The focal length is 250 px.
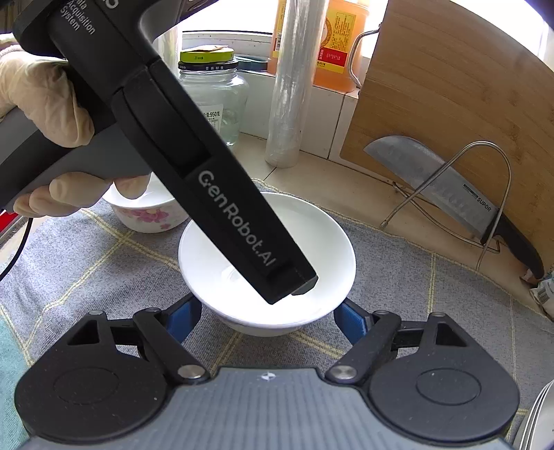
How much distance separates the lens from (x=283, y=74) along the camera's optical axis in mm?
260

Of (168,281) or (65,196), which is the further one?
(168,281)

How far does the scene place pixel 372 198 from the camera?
32.3 centimetres

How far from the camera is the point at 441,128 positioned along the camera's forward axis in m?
0.21

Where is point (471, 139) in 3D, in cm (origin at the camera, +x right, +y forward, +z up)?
(22.2, 20.0, 10.6)

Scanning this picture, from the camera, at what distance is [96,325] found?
0.07 meters

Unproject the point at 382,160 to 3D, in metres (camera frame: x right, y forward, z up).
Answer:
(0.125, 0.254, 0.084)

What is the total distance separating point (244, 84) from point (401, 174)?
0.23m

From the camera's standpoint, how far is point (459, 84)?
182mm

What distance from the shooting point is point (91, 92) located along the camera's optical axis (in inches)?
2.59

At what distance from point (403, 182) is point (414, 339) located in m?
0.22

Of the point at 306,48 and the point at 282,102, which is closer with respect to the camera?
the point at 306,48

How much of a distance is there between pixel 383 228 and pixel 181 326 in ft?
0.81

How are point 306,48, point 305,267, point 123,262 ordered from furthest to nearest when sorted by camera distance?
point 306,48 → point 123,262 → point 305,267

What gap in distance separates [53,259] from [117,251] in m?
0.08

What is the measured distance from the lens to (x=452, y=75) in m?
0.18

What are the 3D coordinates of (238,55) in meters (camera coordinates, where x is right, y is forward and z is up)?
(-0.056, 0.406, 0.349)

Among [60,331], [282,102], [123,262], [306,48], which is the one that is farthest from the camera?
[282,102]

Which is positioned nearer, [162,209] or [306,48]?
[162,209]

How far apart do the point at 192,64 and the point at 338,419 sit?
0.35 m

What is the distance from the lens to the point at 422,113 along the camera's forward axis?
215 millimetres

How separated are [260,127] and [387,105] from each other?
22.0 cm

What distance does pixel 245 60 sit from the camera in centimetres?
34.5
